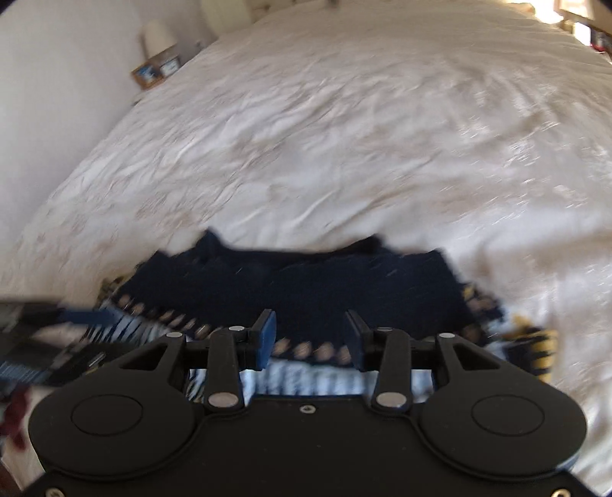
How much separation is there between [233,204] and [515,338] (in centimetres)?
31.4

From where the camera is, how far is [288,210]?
0.30 meters

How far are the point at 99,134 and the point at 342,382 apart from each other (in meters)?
1.75

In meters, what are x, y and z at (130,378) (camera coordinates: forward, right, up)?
(0.057, -0.045, -0.032)

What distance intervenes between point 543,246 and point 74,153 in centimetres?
177.2

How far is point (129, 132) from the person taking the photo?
25.29 inches

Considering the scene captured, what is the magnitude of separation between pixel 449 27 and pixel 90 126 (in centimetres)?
173.1

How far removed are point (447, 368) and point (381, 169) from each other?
26.0 centimetres

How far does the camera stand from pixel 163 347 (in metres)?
0.08

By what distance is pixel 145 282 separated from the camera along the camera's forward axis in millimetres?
268

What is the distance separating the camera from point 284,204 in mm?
303

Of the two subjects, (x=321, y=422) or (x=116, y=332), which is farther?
(x=116, y=332)

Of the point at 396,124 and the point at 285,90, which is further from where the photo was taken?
the point at 285,90

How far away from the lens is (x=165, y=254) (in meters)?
0.29

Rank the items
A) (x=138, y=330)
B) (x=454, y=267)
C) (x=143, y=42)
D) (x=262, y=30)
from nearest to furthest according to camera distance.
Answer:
(x=454, y=267) < (x=138, y=330) < (x=262, y=30) < (x=143, y=42)

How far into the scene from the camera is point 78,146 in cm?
107.8

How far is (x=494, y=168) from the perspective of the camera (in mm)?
253

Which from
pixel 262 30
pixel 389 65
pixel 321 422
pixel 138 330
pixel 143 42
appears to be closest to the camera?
pixel 321 422

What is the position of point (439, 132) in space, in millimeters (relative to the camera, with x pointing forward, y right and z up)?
(307, 164, 150)

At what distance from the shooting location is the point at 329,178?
12.05 inches

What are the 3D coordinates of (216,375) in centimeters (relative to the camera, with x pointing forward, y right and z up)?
(6.6, -2.4, -3.2)

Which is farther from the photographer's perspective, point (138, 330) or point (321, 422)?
point (138, 330)

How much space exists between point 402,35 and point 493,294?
773 mm
